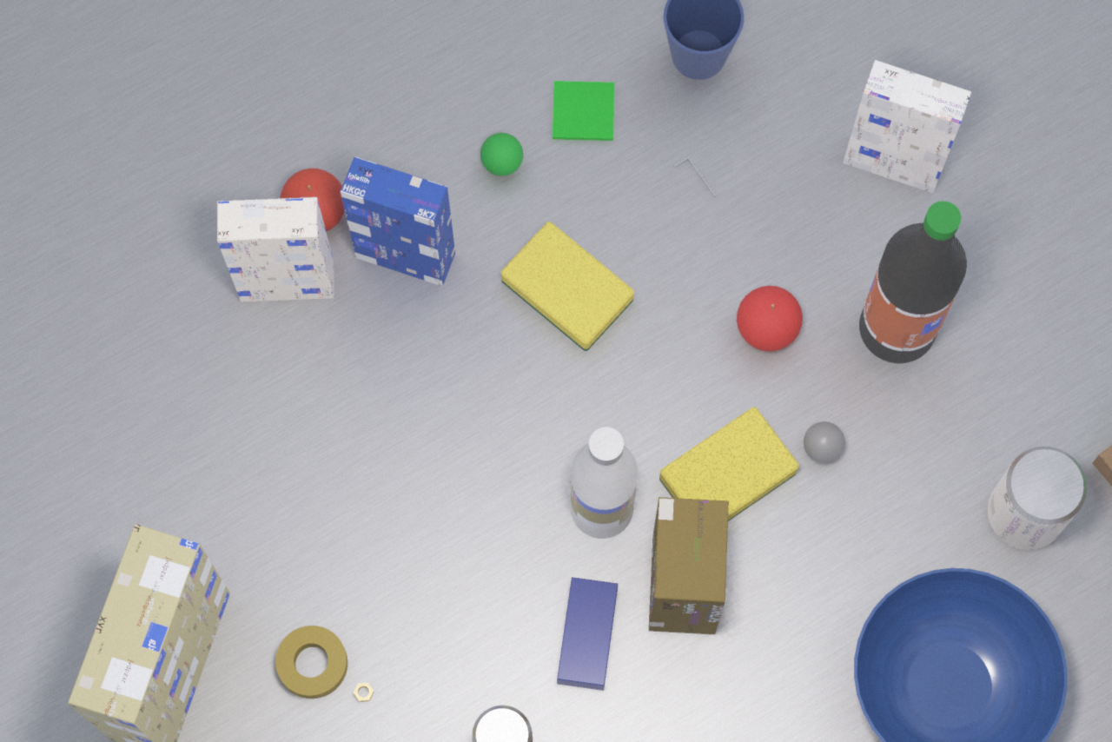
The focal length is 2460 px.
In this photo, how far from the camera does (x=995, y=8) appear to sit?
8.203ft

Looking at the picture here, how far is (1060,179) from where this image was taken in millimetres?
2445

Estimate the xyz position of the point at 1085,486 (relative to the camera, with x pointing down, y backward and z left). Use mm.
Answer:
(106, -2241, -482)

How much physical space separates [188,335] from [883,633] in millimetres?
728

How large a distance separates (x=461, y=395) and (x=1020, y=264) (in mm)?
564

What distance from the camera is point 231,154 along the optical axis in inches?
96.65

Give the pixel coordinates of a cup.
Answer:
[702,34]

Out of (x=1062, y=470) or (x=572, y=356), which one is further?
(x=572, y=356)

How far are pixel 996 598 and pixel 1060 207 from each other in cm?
41.5

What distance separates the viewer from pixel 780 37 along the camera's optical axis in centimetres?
249.1

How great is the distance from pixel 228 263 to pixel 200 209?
0.508ft

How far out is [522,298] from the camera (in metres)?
2.404

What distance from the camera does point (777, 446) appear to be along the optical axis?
2.334m

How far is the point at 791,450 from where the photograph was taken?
2.364m

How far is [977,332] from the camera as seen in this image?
94.42 inches

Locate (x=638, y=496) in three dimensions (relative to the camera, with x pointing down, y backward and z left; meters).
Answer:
(0.120, -2.350, -0.078)

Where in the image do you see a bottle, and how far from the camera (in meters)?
[603, 485], 2.183 meters
